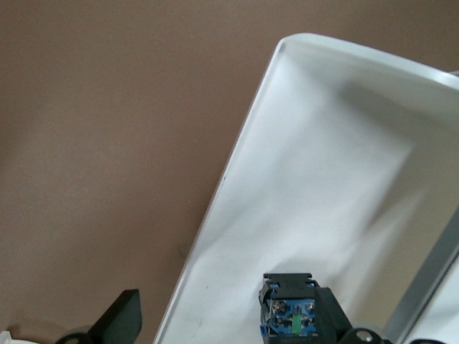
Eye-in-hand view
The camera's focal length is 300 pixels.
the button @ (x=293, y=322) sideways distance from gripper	right by 37mm
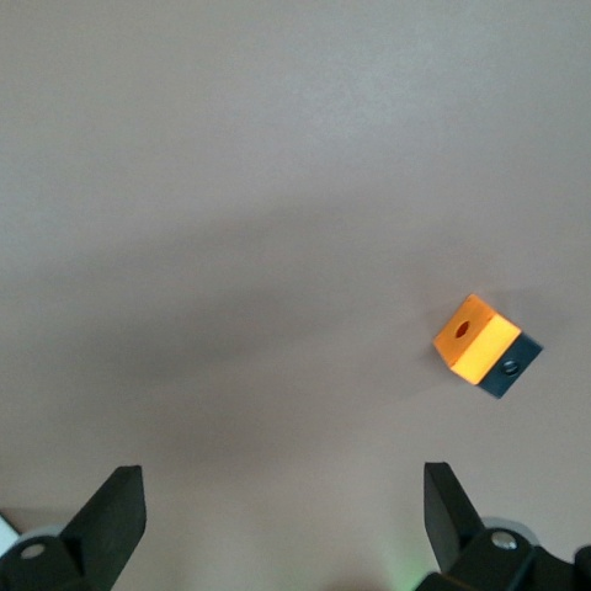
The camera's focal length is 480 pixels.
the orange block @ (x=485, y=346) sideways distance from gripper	right by 183mm
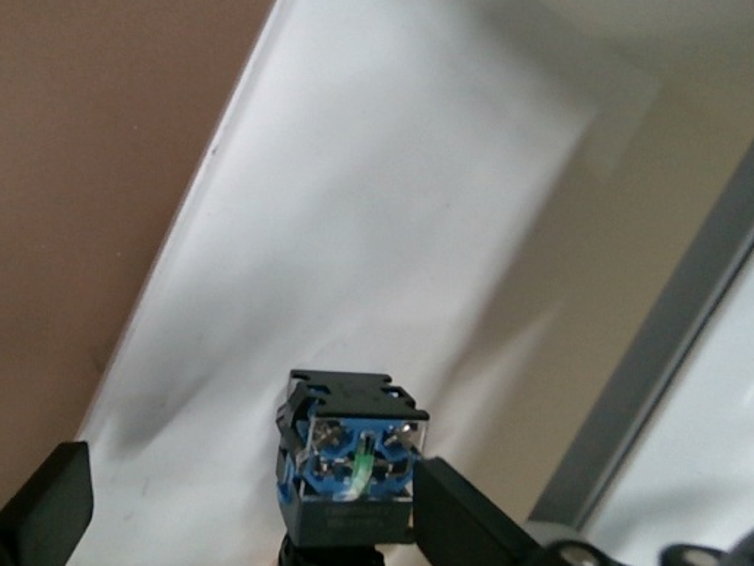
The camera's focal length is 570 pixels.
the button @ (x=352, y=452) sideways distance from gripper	right by 26mm
